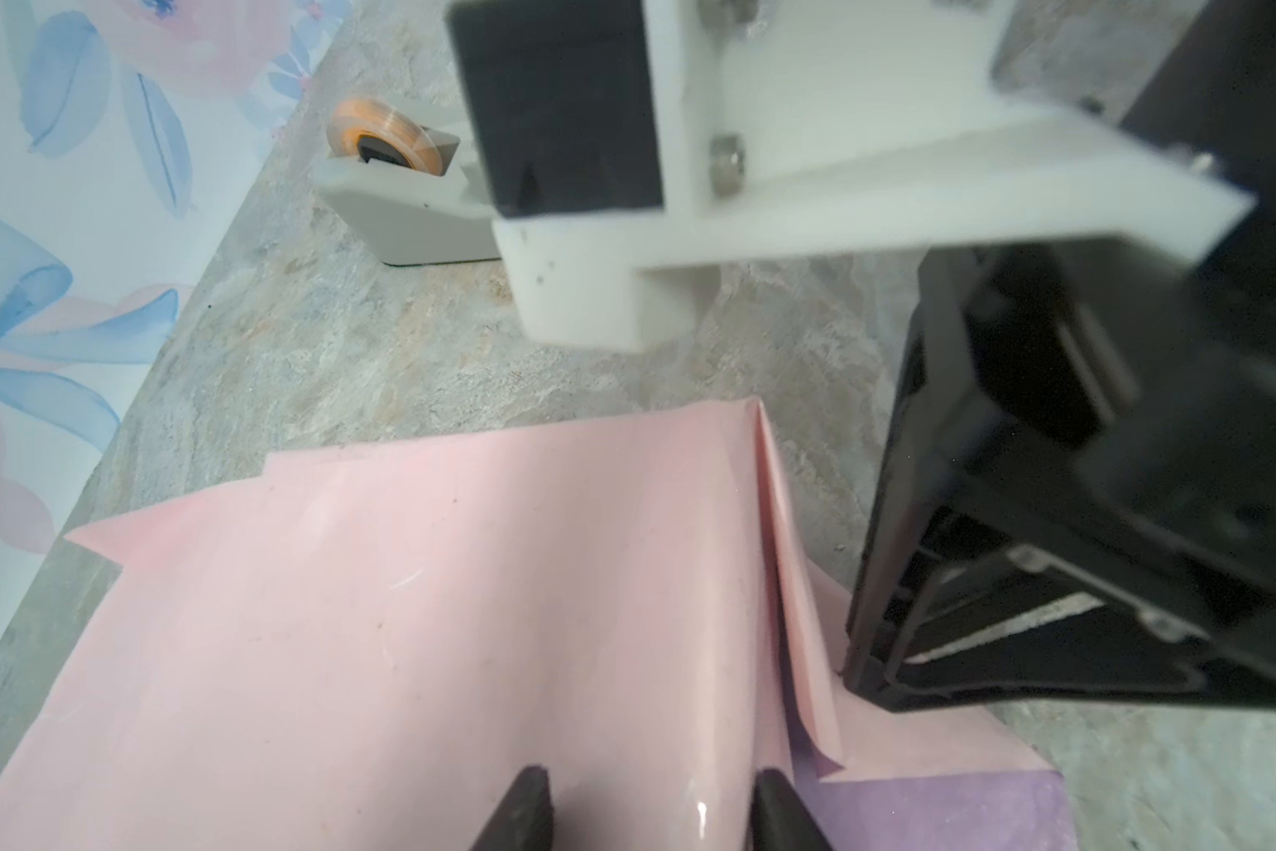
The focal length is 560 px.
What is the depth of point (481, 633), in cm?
11.1
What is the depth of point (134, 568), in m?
0.17
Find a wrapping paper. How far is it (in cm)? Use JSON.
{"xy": [374, 625], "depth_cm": 12.6}
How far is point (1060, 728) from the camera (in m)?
0.13
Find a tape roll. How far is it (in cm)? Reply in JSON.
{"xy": [363, 118], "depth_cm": 24.9}
